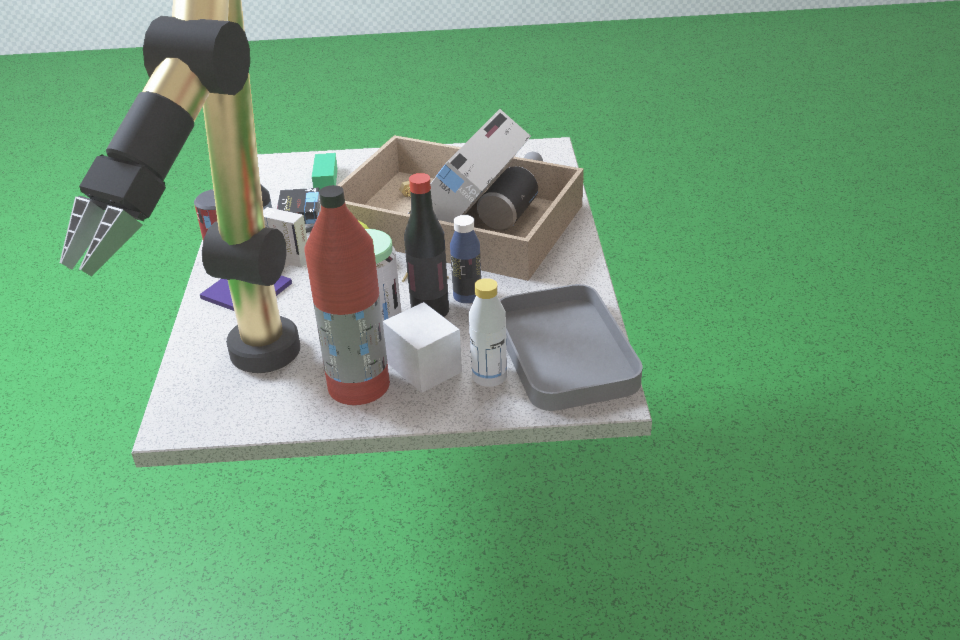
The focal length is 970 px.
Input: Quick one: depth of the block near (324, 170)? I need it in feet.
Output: 6.0 feet
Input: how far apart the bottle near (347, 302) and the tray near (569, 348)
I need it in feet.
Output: 1.2 feet
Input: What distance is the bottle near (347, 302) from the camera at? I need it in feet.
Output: 4.1 feet
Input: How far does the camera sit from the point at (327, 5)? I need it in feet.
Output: 14.5 feet
